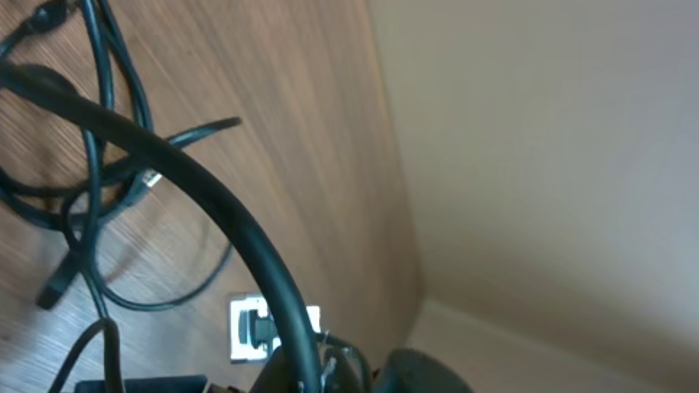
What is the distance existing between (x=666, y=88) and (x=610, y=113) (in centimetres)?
5.9

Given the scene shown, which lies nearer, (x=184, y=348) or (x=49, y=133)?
(x=49, y=133)

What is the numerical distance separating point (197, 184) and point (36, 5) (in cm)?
23.4

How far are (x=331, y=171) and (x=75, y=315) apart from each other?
0.335 metres

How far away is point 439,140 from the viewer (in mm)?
696

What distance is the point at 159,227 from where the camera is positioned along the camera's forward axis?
1.164 ft

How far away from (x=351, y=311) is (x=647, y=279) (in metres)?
0.449

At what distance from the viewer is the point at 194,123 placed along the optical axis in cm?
36.0

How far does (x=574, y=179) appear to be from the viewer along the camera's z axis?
2.104ft

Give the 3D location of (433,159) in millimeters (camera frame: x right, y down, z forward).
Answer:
(128, -56, 733)

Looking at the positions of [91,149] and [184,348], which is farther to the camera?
[184,348]

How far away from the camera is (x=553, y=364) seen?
3.317ft

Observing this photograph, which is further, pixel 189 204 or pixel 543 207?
pixel 543 207

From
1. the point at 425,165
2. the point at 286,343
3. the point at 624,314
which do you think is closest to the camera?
the point at 286,343

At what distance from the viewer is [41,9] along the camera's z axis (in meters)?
0.242

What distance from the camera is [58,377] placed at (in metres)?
0.300

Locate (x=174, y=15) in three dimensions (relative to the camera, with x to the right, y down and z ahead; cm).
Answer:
(-12.3, -12.7, 32.0)

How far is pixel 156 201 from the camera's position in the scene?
346 millimetres

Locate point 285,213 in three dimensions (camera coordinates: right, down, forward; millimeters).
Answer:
(-71, 18, 508)

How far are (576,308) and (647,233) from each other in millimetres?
276

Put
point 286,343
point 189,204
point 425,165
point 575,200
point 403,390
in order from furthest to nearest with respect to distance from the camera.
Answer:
point 425,165 > point 575,200 > point 189,204 > point 403,390 > point 286,343

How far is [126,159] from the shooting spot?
310 millimetres

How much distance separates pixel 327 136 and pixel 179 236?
0.229 meters
